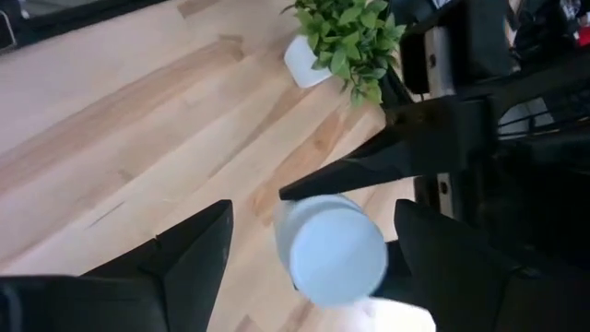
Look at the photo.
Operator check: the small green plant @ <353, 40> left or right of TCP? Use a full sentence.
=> To grasp the small green plant @ <353, 40>, the jaws have to slide right.
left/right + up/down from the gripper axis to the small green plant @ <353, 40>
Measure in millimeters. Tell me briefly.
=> Go 51 mm to the right and 67 mm up.
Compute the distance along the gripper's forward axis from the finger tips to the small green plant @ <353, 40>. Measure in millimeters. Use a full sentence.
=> Projected onto the approach axis, the distance from the fingertips to the small green plant @ <353, 40> comes to 231 mm.
